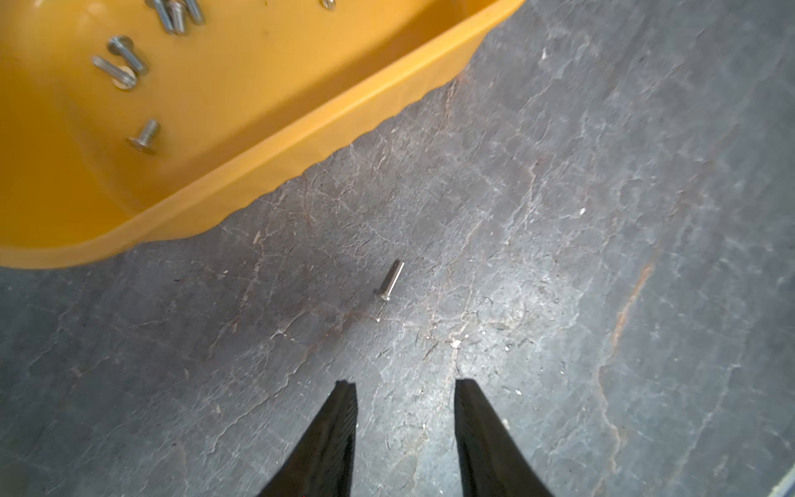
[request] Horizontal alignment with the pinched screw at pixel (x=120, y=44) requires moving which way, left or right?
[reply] left
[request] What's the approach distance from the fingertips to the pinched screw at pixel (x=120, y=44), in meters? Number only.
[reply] 0.105
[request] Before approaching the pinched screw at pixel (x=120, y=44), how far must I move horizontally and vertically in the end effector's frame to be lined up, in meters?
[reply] left: 0.142, up: 0.108
